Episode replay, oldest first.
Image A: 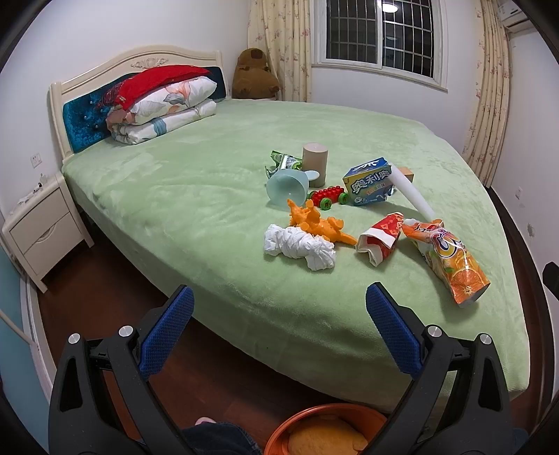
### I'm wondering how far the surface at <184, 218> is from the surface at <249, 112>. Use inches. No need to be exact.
About 45 inches

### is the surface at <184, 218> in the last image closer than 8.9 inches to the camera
No

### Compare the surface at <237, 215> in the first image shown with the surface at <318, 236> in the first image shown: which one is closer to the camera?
The surface at <318, 236> in the first image shown

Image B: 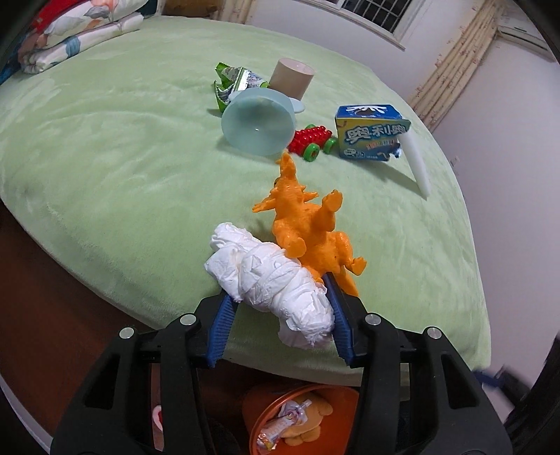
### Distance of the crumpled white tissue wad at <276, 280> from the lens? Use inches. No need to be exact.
About 4 inches

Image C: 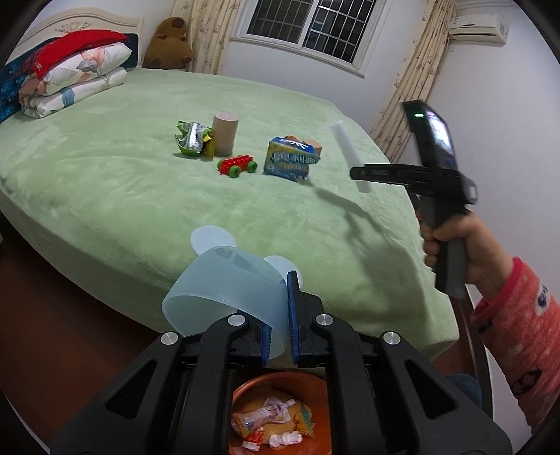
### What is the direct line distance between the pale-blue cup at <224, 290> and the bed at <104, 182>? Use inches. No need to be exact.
About 12 inches

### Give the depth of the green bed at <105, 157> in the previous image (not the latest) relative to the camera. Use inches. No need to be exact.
About 5 inches

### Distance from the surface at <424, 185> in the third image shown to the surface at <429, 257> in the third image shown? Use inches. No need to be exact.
About 3 inches

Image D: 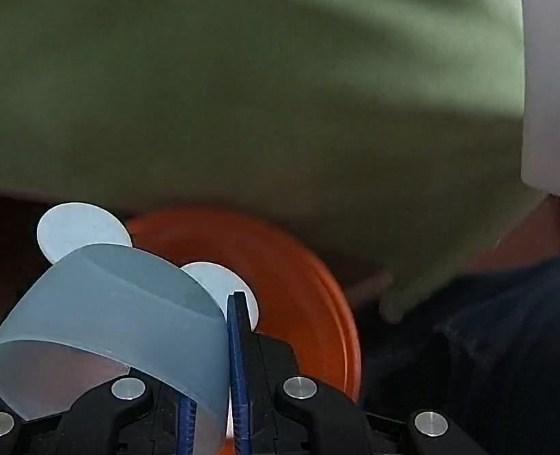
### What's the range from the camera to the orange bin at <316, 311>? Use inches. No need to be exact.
About 14 inches

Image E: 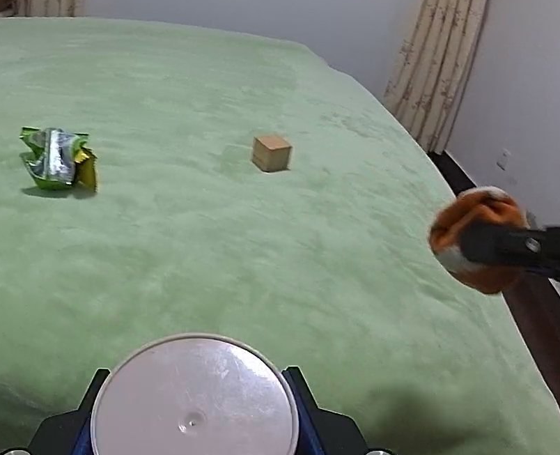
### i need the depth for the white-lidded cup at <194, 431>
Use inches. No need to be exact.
About 3 inches

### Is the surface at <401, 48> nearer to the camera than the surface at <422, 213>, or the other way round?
The surface at <422, 213>

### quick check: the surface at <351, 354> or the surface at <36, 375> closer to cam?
The surface at <36, 375>

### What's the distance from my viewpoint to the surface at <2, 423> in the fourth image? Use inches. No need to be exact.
About 2 inches

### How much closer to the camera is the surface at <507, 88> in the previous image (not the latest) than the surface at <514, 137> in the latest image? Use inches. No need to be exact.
67 inches

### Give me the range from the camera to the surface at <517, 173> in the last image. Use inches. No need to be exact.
About 74 inches

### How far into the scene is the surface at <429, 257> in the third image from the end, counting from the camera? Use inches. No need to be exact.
About 8 inches

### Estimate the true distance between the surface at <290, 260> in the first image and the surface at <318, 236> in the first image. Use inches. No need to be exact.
About 2 inches

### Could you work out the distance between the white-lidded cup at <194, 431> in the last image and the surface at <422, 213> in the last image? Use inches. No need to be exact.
About 19 inches

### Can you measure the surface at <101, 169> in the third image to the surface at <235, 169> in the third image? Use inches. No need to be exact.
About 9 inches

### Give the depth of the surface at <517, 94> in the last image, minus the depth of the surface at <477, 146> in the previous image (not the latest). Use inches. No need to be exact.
65 inches

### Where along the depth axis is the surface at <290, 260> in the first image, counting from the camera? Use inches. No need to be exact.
About 10 inches

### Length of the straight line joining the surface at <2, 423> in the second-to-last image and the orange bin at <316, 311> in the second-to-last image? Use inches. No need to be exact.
About 12 inches

